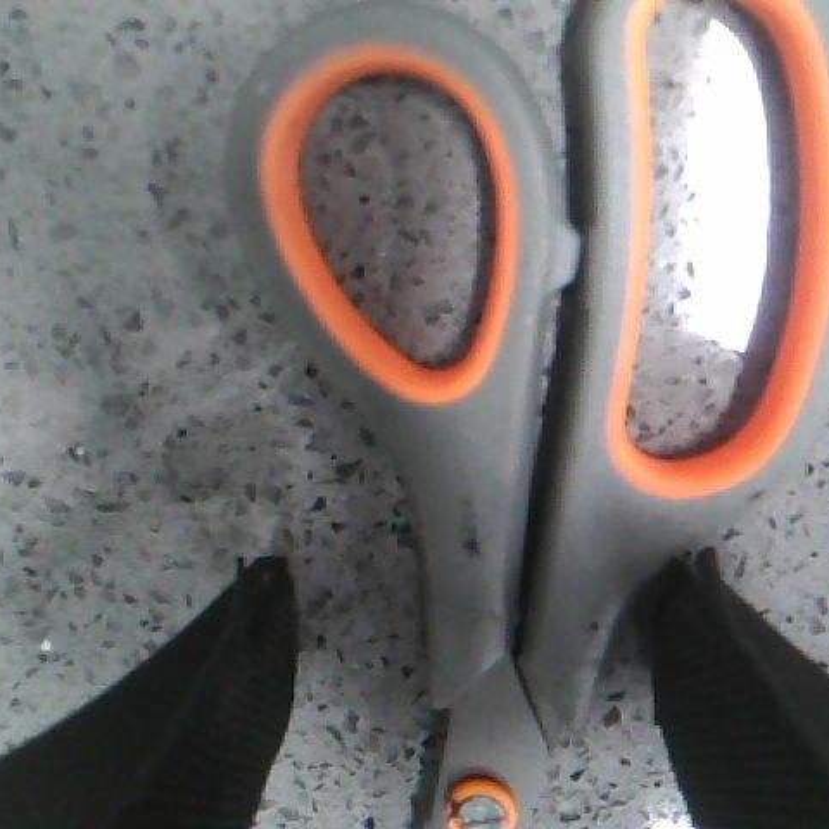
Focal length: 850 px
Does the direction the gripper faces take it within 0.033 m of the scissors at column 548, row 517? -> Yes.
